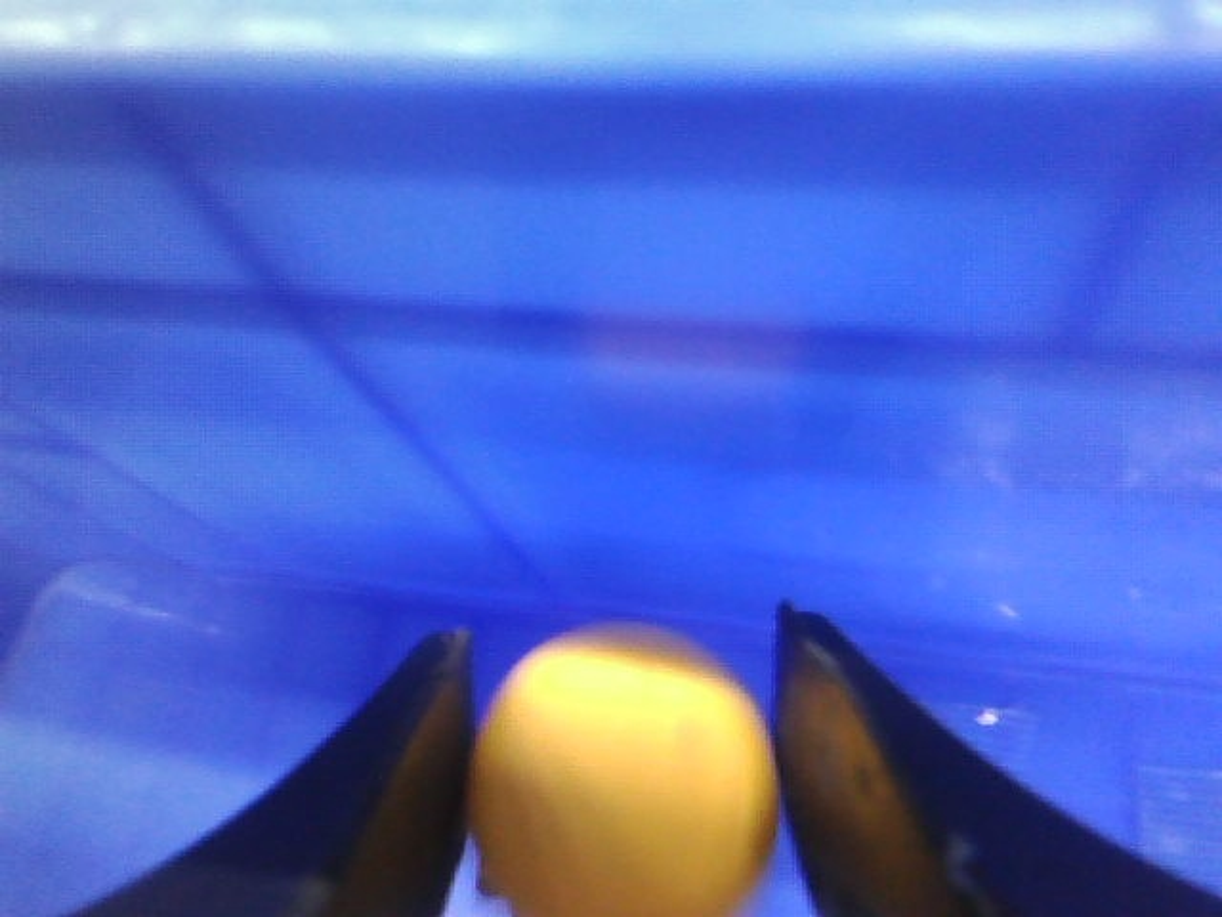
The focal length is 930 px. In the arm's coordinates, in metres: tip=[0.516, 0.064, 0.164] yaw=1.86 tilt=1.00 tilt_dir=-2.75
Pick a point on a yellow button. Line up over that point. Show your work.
Yellow button: pixel (627, 765)
Going straight down, the gripper lands at: (623, 692)
Gap right in the picture ≈ 0.002 m
Gap up in the picture ≈ -0.012 m
Picture right, in the arm's axes = (cos(yaw), sin(yaw)) = (cos(1.86), sin(1.86)) = (-0.285, 0.958)
Picture up, in the arm's axes = (-sin(yaw), cos(yaw)) = (-0.958, -0.285)
Move = gap right × picture right + gap up × picture up = 0.002 × (-0.285, 0.958) + (-0.012) × (-0.958, -0.285) = (0.011, 0.005) m
Target = tip + move = (0.516, 0.064) + (0.011, 0.005) = (0.527, 0.069) m
Length of the move = √(0.011² + 0.005²) = 0.012 m
Lined up before the move (within 0.02 m)? 0.012 < 0.02, so yes
